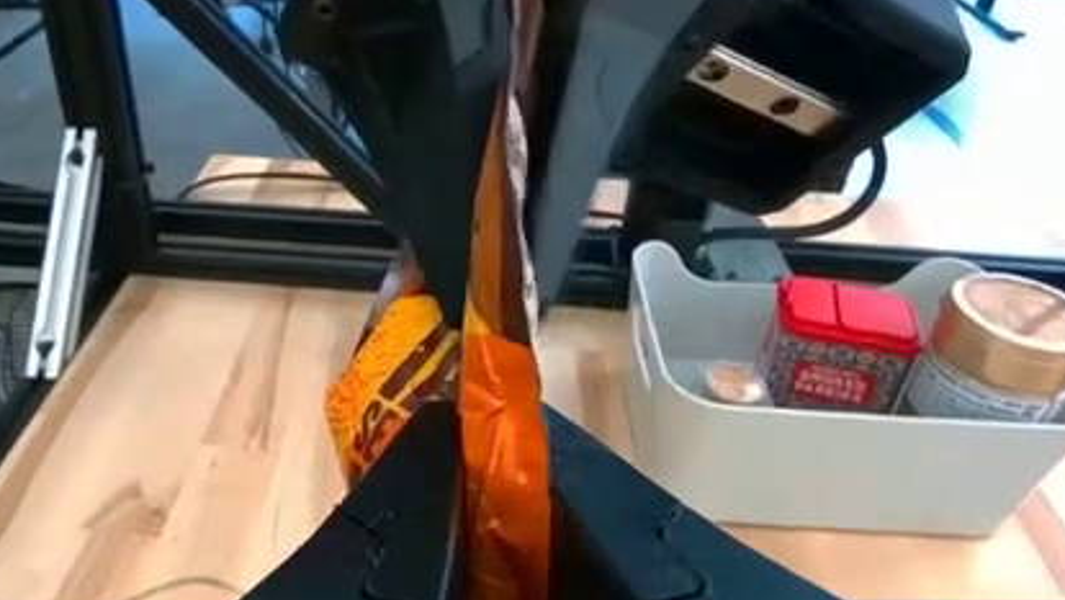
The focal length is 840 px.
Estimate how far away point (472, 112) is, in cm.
12.1
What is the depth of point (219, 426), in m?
0.45
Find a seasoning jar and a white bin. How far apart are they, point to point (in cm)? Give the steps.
Seasoning jar: pixel (1017, 338), depth ≈ 34.9 cm
White bin: pixel (788, 467), depth ≈ 37.5 cm
Offset in the image plane ≈ 10.4 cm
Depth offset = 37.5 − 34.9 = 2.6 cm
Total distance = √(offset in the image plane² + depth offset²) = √(10.4² + 2.6²) = 10.7 cm
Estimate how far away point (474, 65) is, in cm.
12.3
